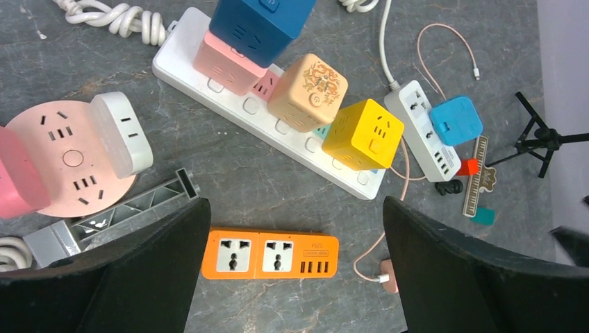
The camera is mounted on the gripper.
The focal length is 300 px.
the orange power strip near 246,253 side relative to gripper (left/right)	left
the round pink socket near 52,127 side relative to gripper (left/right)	left
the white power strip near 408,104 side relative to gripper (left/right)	right
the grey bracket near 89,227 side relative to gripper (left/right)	left
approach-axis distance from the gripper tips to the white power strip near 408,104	26cm
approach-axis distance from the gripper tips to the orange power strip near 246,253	5cm
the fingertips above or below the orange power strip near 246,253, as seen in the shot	above
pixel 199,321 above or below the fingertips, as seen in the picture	below
